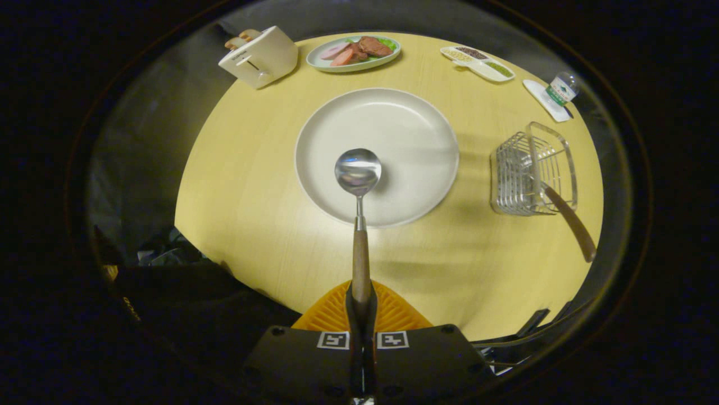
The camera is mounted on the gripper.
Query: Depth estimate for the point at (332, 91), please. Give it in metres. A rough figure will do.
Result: approximately 0.26 m
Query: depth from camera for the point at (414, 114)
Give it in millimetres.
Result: approximately 226 mm
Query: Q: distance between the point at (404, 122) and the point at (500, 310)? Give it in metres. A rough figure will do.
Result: approximately 0.36 m
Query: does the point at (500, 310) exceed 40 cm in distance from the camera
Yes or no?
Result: no
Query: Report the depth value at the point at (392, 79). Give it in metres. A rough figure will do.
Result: approximately 0.25 m
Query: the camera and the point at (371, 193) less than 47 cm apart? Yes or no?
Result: yes
